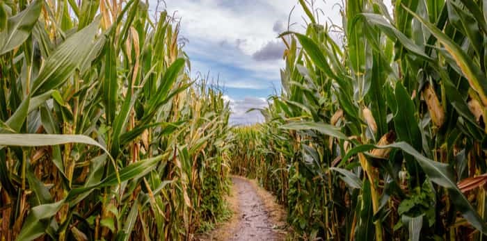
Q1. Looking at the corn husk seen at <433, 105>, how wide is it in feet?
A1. 0.2 feet

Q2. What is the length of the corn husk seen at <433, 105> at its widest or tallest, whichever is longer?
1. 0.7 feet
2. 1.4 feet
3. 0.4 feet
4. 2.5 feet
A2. 1.

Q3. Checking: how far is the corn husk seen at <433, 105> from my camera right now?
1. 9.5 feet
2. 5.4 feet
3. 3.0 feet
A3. 2.

